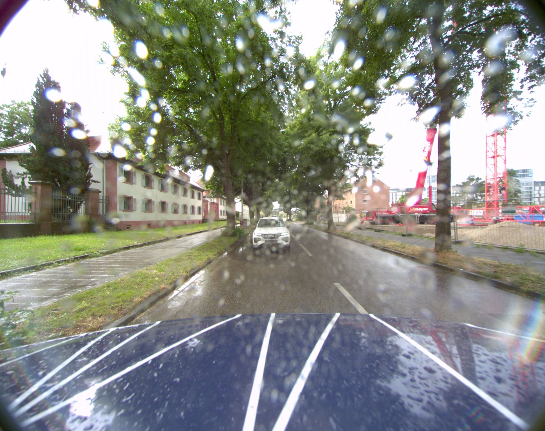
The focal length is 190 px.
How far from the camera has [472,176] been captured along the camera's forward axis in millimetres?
71348

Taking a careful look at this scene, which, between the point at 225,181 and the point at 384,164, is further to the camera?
the point at 384,164

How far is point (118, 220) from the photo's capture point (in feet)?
61.0

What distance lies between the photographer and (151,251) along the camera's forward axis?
852 cm

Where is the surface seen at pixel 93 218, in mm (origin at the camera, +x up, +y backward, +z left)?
(-70, -16027, 15043)

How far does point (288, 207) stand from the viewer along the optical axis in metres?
69.0

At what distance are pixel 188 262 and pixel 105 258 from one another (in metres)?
3.28

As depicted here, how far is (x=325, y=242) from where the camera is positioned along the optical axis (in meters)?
11.7

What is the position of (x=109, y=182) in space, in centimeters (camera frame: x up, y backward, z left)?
(323, -1786, 1536)

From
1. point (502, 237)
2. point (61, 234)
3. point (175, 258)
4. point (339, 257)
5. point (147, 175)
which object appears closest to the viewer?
point (175, 258)

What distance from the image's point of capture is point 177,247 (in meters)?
9.65

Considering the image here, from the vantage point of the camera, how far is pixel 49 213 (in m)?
12.9

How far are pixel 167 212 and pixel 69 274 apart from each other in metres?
23.7

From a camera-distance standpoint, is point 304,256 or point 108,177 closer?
point 304,256

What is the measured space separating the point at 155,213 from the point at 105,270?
21707 millimetres

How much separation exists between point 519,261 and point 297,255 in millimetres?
7231

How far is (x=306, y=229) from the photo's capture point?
2252cm

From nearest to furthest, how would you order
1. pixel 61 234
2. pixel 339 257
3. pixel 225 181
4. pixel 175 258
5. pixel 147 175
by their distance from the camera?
pixel 175 258
pixel 339 257
pixel 225 181
pixel 61 234
pixel 147 175

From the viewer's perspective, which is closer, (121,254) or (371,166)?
(121,254)

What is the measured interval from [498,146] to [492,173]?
6.05 m

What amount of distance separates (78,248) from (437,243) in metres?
13.6

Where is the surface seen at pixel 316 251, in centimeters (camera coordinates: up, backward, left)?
(-155, -877, -197)

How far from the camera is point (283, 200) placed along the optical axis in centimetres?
6440
